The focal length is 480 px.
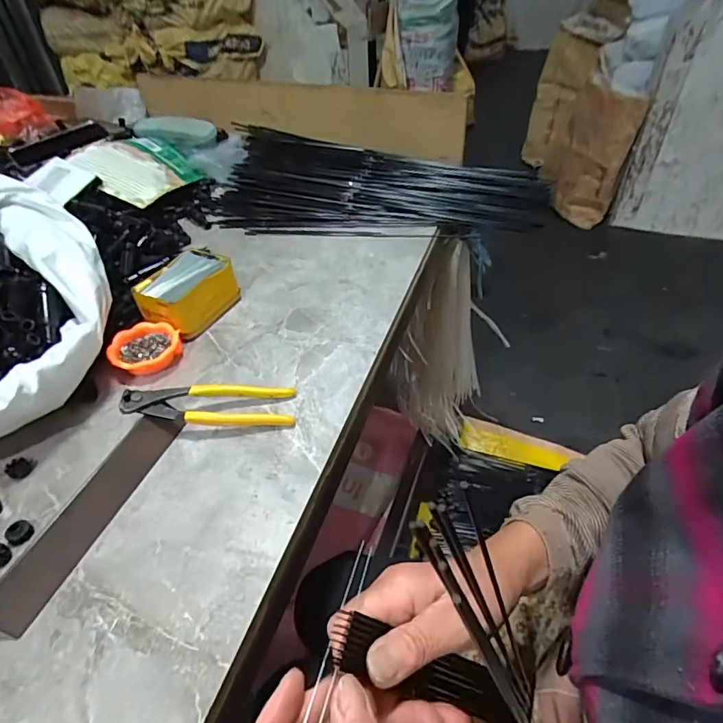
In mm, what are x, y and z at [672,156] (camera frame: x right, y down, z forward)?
(1285, -849, 1986)

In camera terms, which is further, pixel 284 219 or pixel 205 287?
pixel 284 219

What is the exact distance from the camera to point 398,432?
1.434 meters

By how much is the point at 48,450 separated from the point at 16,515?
7.2 centimetres

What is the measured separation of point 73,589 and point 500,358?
1560 mm

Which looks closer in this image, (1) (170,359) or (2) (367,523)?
(1) (170,359)

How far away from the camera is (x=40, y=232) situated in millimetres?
559

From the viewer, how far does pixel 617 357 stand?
65.20 inches

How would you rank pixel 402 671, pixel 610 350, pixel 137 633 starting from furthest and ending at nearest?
1. pixel 610 350
2. pixel 137 633
3. pixel 402 671

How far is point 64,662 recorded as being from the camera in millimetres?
340

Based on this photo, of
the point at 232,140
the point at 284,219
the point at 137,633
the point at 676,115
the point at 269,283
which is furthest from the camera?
the point at 676,115

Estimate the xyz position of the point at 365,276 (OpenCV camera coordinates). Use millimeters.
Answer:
(6, -120, 683)

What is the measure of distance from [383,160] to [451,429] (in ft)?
2.366

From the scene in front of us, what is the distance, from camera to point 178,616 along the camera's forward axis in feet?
1.173

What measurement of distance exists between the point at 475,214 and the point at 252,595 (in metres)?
0.659

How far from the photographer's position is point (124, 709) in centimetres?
31.7

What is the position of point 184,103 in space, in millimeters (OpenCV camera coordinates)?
(-402, -586, 1093)

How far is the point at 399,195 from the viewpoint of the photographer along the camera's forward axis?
0.831 meters

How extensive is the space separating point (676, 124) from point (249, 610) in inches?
91.26

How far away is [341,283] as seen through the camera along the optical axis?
0.681m

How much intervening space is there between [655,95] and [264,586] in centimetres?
229.7

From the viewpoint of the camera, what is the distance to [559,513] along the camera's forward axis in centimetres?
35.9
